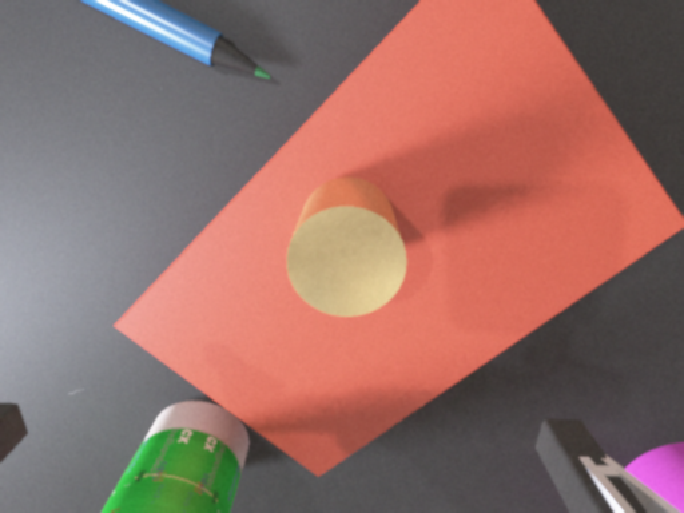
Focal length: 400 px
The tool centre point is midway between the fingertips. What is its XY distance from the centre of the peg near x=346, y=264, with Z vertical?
2.7 cm

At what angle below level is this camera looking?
67°

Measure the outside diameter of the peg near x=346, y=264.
2.7 cm

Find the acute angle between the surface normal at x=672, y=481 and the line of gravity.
82°

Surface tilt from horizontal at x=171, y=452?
90°

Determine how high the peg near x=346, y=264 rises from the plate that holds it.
3.0 cm

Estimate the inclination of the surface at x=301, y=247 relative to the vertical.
90°

